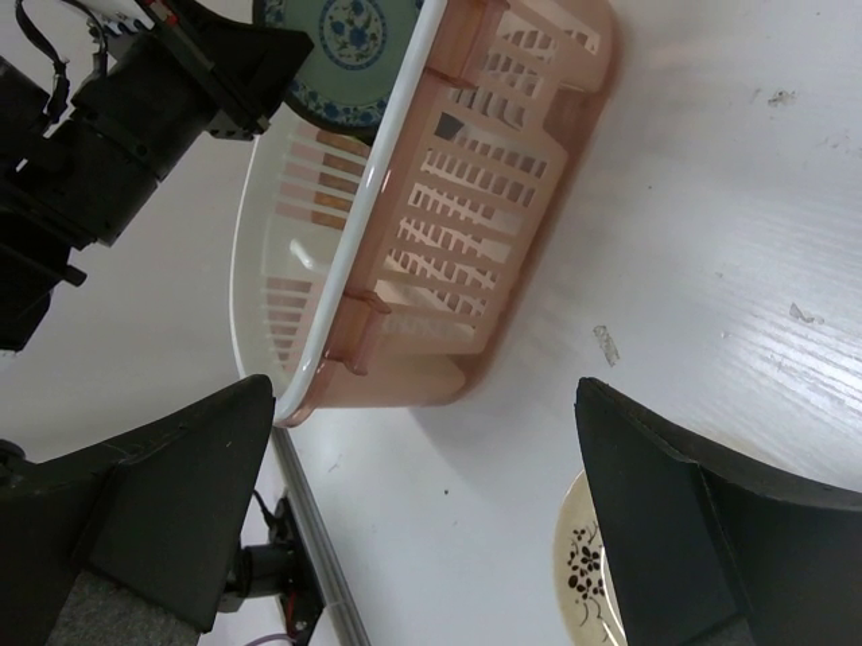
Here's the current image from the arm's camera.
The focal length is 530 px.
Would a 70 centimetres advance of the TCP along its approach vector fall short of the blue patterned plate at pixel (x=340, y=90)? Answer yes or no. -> no
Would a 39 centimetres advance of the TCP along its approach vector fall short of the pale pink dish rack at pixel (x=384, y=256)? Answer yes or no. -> no
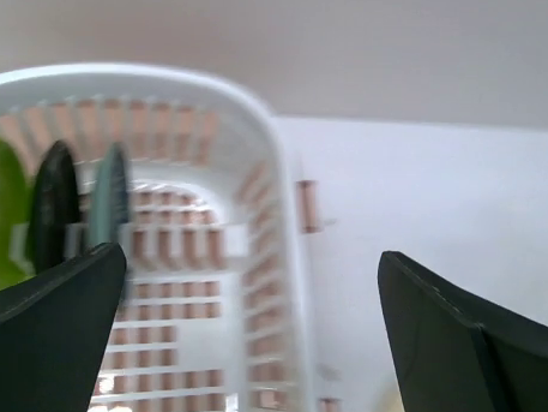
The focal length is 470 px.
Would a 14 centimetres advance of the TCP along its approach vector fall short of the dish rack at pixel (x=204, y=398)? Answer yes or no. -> no
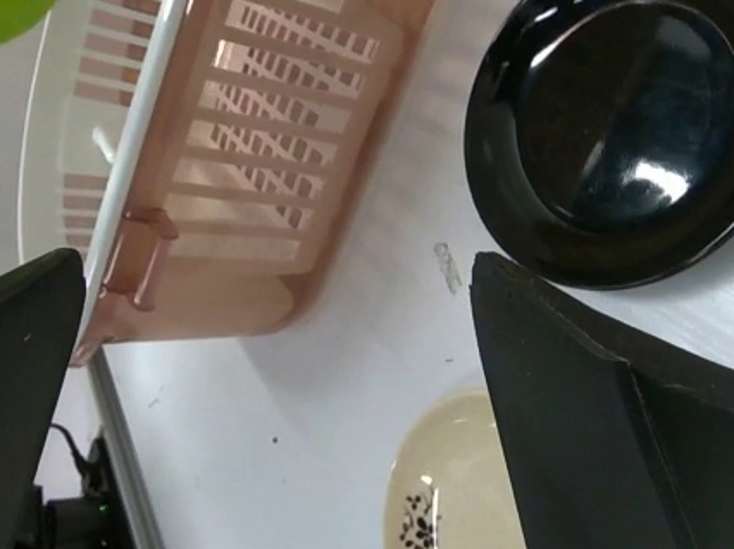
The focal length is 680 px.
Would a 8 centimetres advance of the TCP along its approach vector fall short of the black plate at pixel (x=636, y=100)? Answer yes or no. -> yes
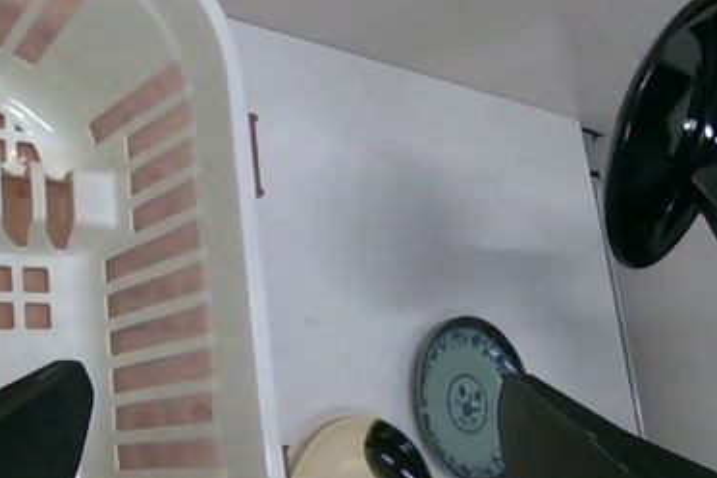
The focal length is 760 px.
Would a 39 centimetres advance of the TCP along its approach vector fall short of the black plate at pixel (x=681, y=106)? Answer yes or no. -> no
